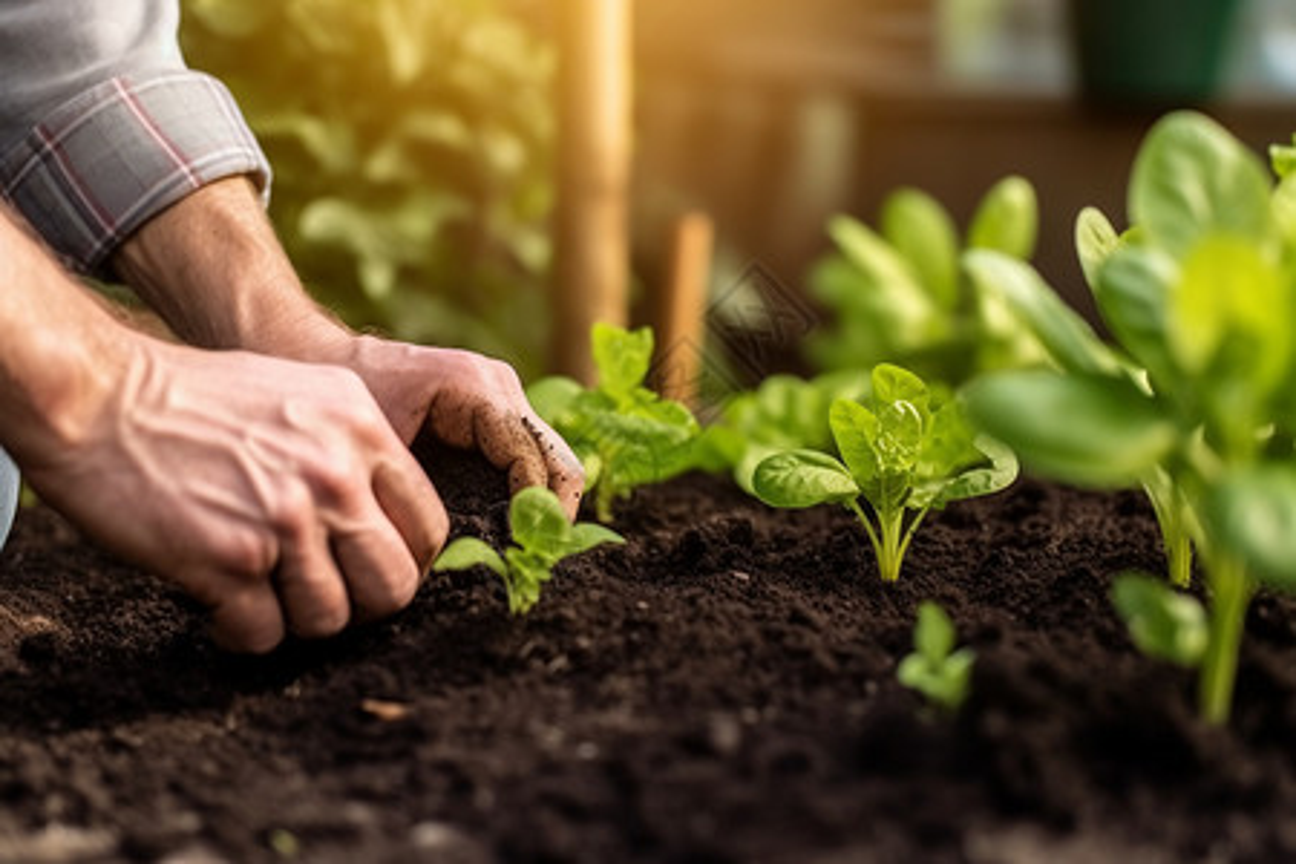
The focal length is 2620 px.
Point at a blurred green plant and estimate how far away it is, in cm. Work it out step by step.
Pixel: (923, 289)
Endpoints: (807, 341), (1035, 243)
Size in pixels = sqrt((1035 - 807)^2 + (341 - 243)^2) = 248 px
True size: about 11.6 cm
Depth = focal length * true size / size in pixels = 2620 * 11.6 / 248 = 122.5 cm
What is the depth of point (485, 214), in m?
1.25
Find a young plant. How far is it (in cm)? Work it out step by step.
Pixel: (891, 462)
Endpoints: (756, 488), (1009, 450)
Size in pixels = sqrt((1009 - 756)^2 + (488 - 450)^2) = 256 px
True size: about 7.1 cm
Depth = focal length * true size / size in pixels = 2620 * 7.1 / 256 = 72.7 cm
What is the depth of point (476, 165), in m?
1.24
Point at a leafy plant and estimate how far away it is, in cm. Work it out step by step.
Pixel: (1087, 364)
Endpoints: (995, 252), (1185, 586)
Size in pixels = sqrt((1185 - 995)^2 + (586 - 252)^2) = 384 px
True size: about 9.2 cm
Depth = focal length * true size / size in pixels = 2620 * 9.2 / 384 = 62.8 cm
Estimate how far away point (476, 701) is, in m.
0.66
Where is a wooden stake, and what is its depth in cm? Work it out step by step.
Pixel: (684, 309)
Endpoints: (675, 398), (692, 214)
Size in pixels = sqrt((692 - 675)^2 + (398 - 214)^2) = 185 px
True size: about 7.7 cm
Depth = focal length * true size / size in pixels = 2620 * 7.7 / 185 = 109.0 cm
